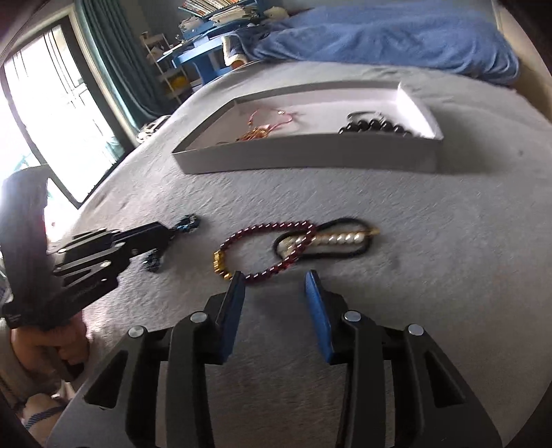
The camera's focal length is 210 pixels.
What is the direct line distance between the point at (x=381, y=242) and the pearl clip near (x=331, y=240)? In centimetres, please. Return JSON. -> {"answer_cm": 3.3}
how much farther is the point at (x=300, y=158) compared to the pearl clip near (x=331, y=240)
In centimetres, please. Return JSON. -> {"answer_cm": 5.2}
Depth reading at the point at (x=381, y=242)? In centimetres, please. Return JSON. -> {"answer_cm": 12.6}
Which sits in front relative to the camera, the point at (x=304, y=112) or the point at (x=249, y=195)? Return JSON. -> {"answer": "point at (x=249, y=195)"}
which one is more distant the point at (x=250, y=358) or the point at (x=282, y=175)
Return JSON. -> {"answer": "point at (x=282, y=175)"}
How far away from the viewer does the point at (x=201, y=68) sit? In centimetres, please. Return JSON. -> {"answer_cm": 142.6}
Calculate the distance from the point at (x=249, y=195) to the point at (x=201, y=68). In centimetres, please. Return JSON. -> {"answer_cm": 194.6}
What's the as-the-crow-flies distance from the point at (x=250, y=358) to the point at (x=304, y=112)? In centimetres, please. Return JSON. -> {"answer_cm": 31.1}
